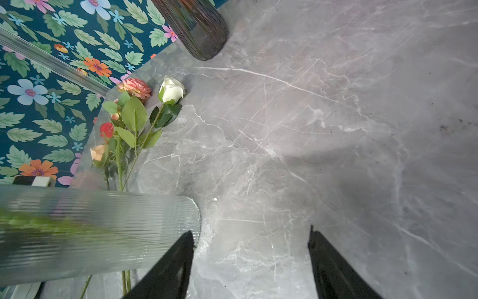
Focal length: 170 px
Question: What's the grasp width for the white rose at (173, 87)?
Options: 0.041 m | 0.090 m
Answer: 0.041 m

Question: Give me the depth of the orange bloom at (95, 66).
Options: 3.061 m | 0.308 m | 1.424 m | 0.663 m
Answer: 0.663 m

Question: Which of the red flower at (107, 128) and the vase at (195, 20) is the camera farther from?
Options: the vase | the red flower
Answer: the red flower

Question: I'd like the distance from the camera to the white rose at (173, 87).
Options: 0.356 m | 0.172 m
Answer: 0.356 m

